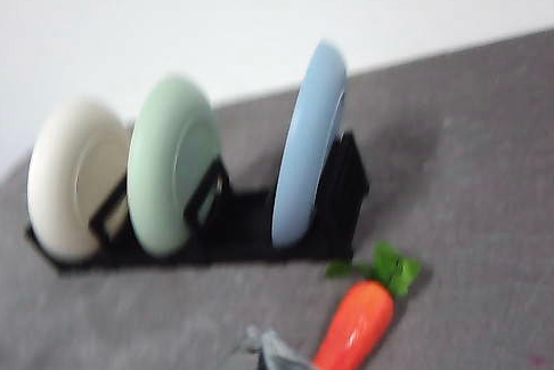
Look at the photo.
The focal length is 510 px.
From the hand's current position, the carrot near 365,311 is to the right.
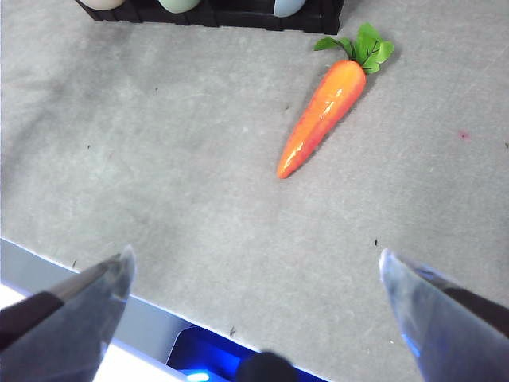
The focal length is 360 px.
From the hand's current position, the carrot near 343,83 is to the right.
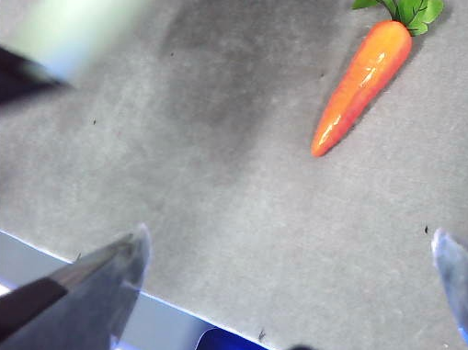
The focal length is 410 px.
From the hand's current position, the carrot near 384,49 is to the right.
